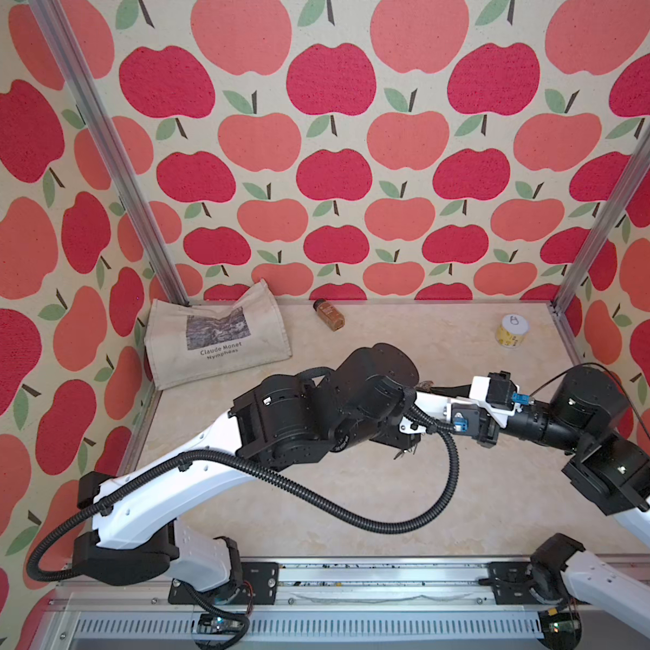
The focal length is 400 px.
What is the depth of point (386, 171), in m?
0.98
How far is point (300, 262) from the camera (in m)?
1.18
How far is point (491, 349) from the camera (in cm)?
112.2
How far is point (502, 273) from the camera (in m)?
1.20
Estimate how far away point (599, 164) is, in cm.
94.7
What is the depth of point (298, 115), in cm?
88.3
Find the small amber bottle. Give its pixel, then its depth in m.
(328, 312), 1.160 m
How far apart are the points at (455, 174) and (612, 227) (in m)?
0.44
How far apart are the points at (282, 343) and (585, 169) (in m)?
0.88
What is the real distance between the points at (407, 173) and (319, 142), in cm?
22.5
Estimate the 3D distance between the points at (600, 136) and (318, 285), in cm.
80.0
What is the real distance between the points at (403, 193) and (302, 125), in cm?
29.5
